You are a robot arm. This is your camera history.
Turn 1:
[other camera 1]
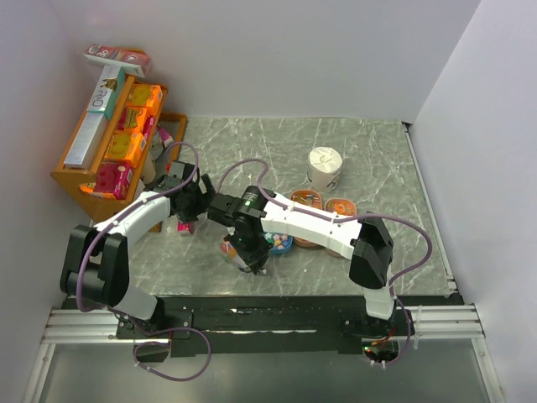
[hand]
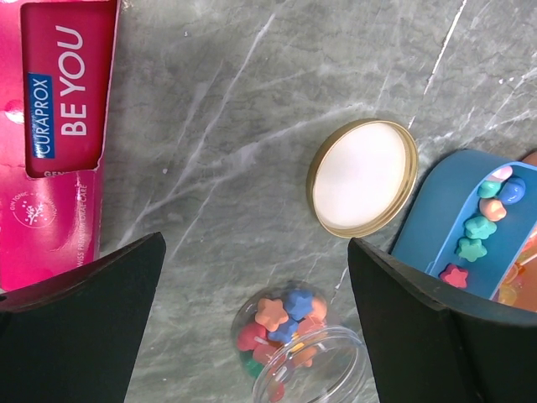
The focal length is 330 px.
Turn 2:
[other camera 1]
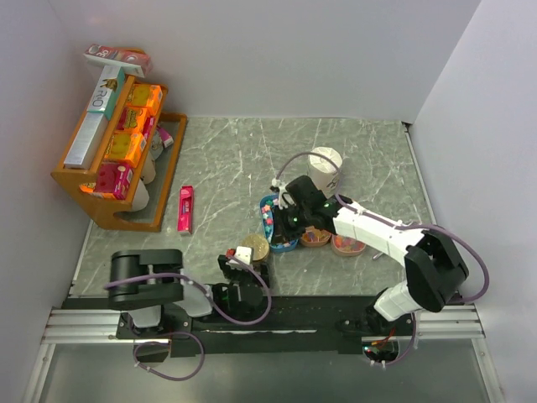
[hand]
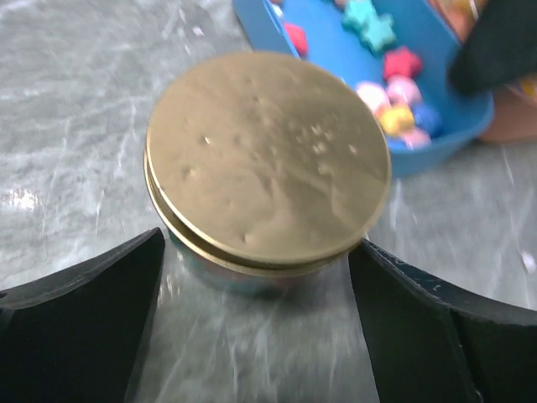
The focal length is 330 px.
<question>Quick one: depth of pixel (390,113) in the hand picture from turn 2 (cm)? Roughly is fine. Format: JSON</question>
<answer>{"result_cm": 18}</answer>
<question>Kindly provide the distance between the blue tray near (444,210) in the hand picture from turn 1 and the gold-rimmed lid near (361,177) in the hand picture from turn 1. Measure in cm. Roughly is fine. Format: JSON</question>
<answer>{"result_cm": 6}</answer>
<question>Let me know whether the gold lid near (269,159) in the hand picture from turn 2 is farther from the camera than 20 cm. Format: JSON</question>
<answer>{"result": false}</answer>
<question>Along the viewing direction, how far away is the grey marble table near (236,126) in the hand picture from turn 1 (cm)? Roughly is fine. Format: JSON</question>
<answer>{"result_cm": 18}</answer>
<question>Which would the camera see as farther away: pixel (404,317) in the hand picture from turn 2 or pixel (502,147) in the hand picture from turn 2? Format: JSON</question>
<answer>{"result": "pixel (502,147) in the hand picture from turn 2"}</answer>
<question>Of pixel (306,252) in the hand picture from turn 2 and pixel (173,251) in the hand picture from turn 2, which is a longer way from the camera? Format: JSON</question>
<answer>{"result": "pixel (173,251) in the hand picture from turn 2"}</answer>
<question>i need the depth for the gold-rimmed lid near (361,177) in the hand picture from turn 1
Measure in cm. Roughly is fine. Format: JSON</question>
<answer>{"result_cm": 23}</answer>
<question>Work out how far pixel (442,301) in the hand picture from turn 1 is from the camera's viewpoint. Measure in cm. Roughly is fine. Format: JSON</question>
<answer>{"result_cm": 8}</answer>
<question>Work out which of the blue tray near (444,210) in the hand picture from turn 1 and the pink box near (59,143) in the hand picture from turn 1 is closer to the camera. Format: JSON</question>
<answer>{"result": "pink box"}</answer>
